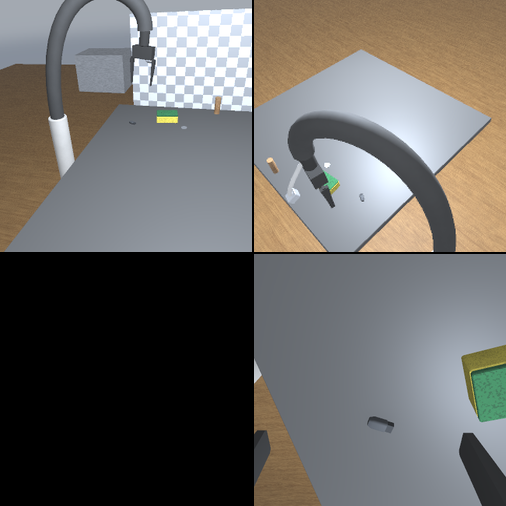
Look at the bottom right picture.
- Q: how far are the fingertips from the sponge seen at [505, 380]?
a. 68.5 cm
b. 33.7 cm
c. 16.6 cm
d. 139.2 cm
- c
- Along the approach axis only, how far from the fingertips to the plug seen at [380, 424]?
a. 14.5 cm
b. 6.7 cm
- a
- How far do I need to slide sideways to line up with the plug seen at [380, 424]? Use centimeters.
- 1.9 cm to the right
